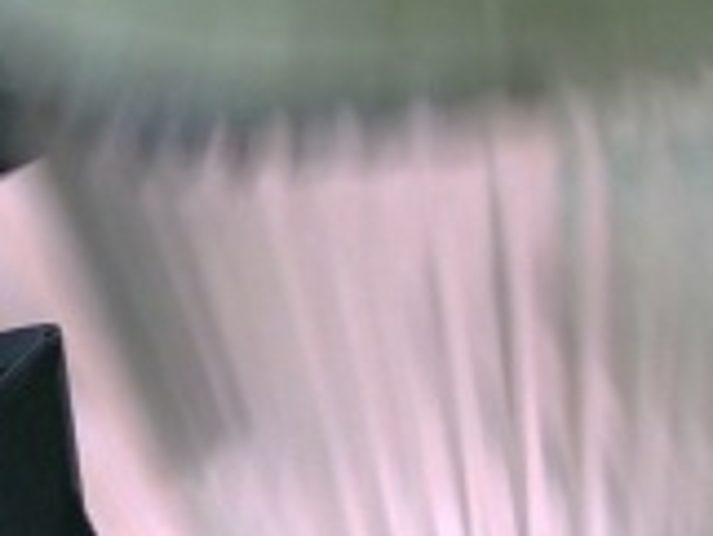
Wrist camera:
Compared with pixel (50,476), pixel (95,431) is farther from the lens by 21.0 centimeters.
In this image, the depth of pixel (73,259) is roughly 37.9 centimeters.
Pixel (95,471) and pixel (50,476) are 20.6 centimeters apart.
The distance between the lens and pixel (166,520) is 26.9 centimeters.
In the real scene, pixel (166,520) and pixel (95,431) are separated by 4.6 centimeters, point to point.
From the lens, pixel (95,471) is about 28.8 centimeters away.
